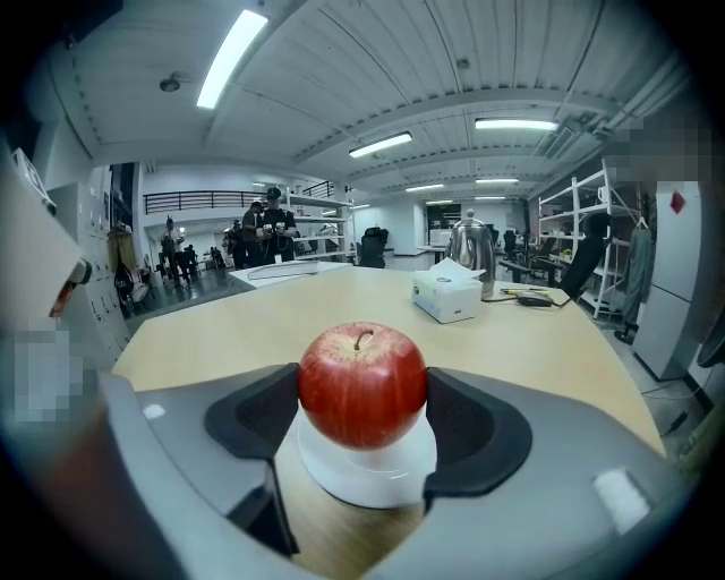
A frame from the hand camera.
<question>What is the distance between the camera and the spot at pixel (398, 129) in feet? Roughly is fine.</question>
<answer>8</answer>
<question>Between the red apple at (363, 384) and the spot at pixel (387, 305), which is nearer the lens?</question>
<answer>red apple at (363, 384)</answer>
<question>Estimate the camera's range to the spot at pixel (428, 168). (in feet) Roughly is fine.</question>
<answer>13</answer>
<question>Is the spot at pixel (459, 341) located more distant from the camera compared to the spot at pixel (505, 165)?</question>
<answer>No</answer>
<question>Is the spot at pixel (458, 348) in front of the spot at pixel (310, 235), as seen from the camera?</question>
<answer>Yes</answer>
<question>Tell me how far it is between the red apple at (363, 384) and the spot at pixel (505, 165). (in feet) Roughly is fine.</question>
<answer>19</answer>
